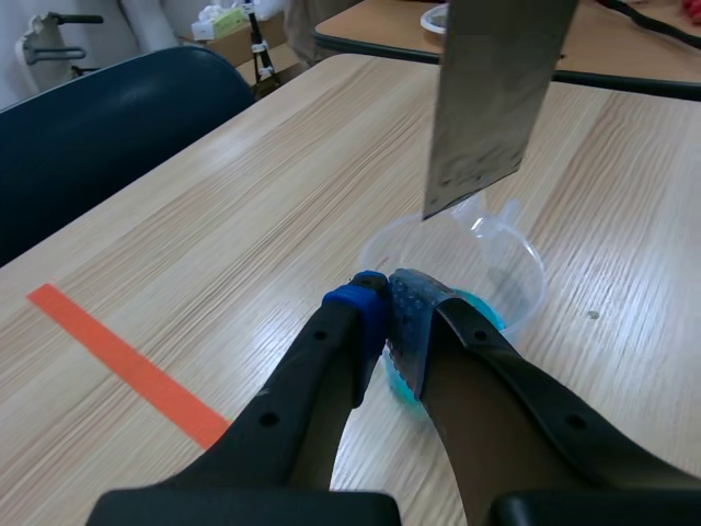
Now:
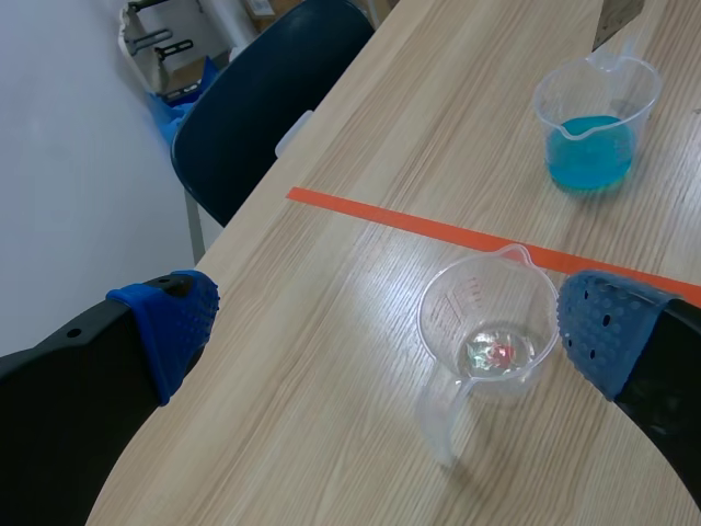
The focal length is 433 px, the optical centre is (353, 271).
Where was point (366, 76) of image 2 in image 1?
[217, 153]
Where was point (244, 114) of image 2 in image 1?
[41, 161]
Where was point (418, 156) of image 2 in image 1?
[227, 281]
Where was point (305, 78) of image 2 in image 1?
[149, 136]
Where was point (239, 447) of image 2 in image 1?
out of view
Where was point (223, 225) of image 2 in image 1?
out of view
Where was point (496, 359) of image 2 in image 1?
out of view
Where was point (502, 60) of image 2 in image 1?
[376, 177]
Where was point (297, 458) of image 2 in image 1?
out of view
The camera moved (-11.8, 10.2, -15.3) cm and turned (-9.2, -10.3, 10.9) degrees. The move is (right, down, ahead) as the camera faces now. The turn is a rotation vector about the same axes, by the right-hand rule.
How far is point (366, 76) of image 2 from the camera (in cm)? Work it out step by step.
In image 1: (217, 153)
Lens distortion: small
Corrected for the turn = (217, 153) rotated by (9.2, 10.3, -10.9) degrees = (267, 103)
Parallax in x = 267 − 366 = -99 px
Pixels from centre = 267 − 353 = -86 px
Depth = (focal length × move right − pixels from centre × move ahead) ÷ parallax = (433 × (-11.8) − (-86) × (-15.3)) ÷ (-99) = (-5109.4 − 1315.8) ÷ (-99) = -6425.2 ÷ (-99) = 64.9 cm
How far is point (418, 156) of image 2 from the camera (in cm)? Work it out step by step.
In image 1: (227, 281)
Lens distortion: small
Corrected for the turn = (227, 281) rotated by (9.2, 10.3, -10.9) degrees = (305, 228)
Parallax in x = 305 − 418 = -113 px
Pixels from centre = 305 − 353 = -48 px
Depth = (focal length × move right − pixels from centre × move ahead) ÷ parallax = (433 × (-11.8) − (-48) × (-15.3)) ÷ (-113) = (-5109.4 − 734.4) ÷ (-113) = -5843.8 ÷ (-113) = 51.7 cm
